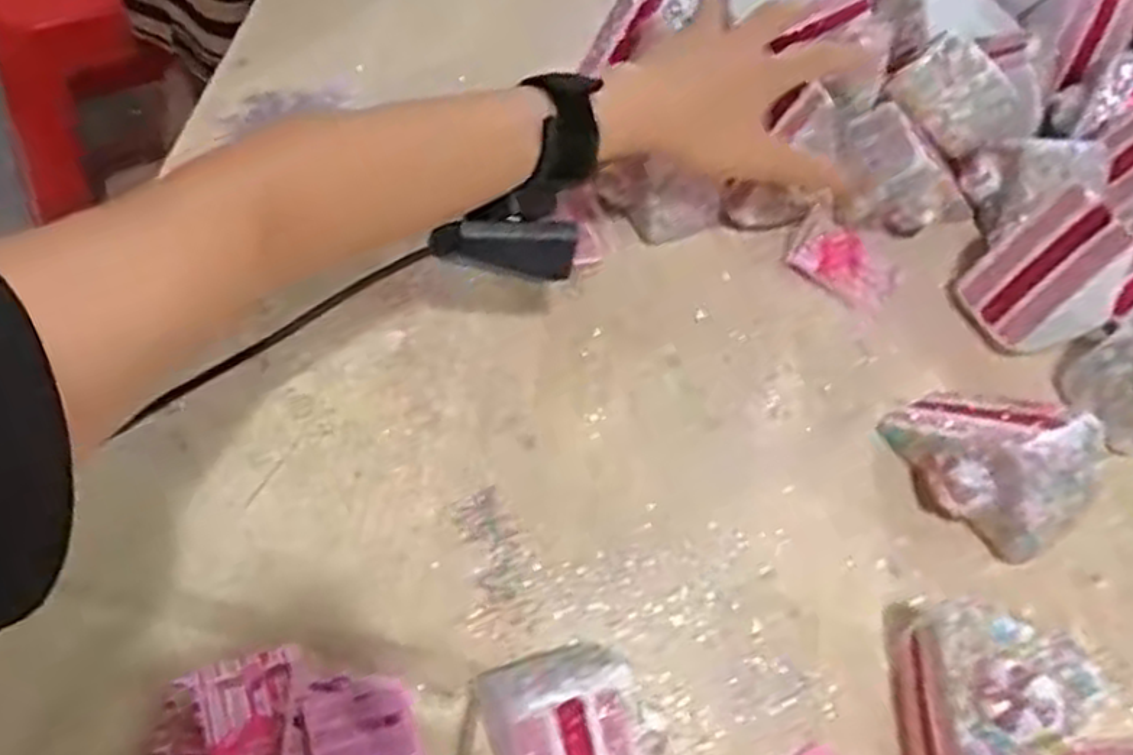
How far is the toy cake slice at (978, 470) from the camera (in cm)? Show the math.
Endpoints: (881, 438), (1104, 438)
Actual span ≈ 10.5 cm
Span in the image = 1104 - 881 = 223 px
Focal length ≈ 990 px
Distance from the camera = focal length × actual span / span in the image = 990 × 10.5 / 223 = 46.6 cm
